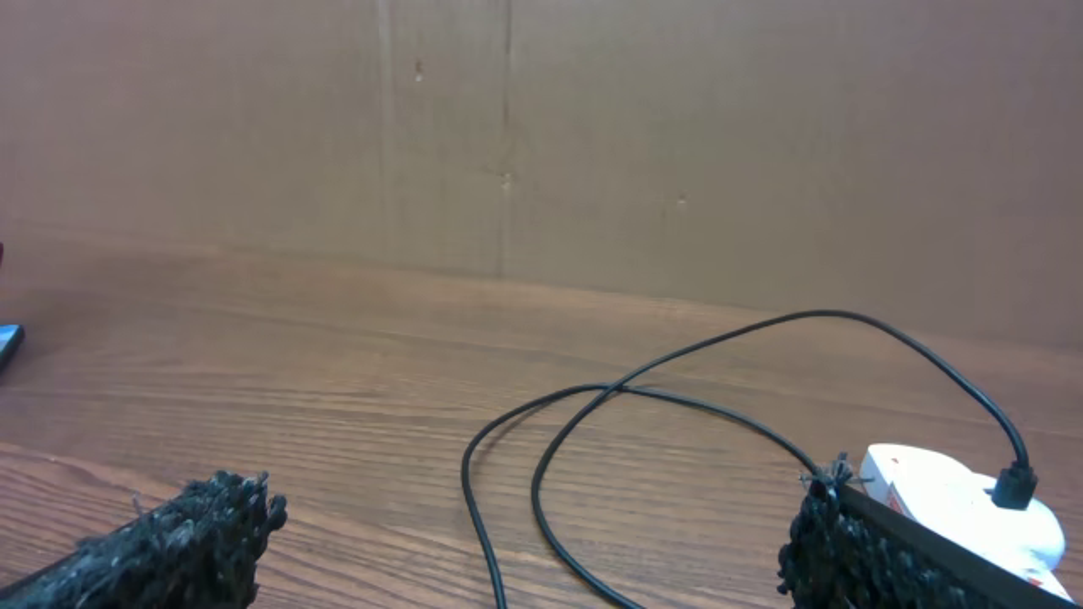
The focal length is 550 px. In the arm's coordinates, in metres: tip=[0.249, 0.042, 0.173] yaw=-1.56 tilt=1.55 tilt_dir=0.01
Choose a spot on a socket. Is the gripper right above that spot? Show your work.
Socket: pixel (956, 499)
Where the gripper would land: below the picture
Gap right in the picture ~ 0.222 m
Gap up in the picture ~ 0.139 m
Picture right, in the arm's axes = (cos(yaw), sin(yaw)) = (cos(-1.56), sin(-1.56)) = (0.011, -1.000)
Picture up, in the arm's axes = (-sin(yaw), cos(yaw)) = (1.000, 0.011)
Move = gap right * picture right + gap up * picture up = 0.222 * (0.011, -1.000) + 0.139 * (1.000, 0.011) = (0.141, -0.220) m
Target = tip + move = (0.249, 0.042) + (0.141, -0.220) = (0.390, -0.178) m
Length of the move = sqrt(0.141**2 + (-0.220)**2) = 0.261 m
Lined up (within 0.02 m)? 0.261 >= 0.02, so no
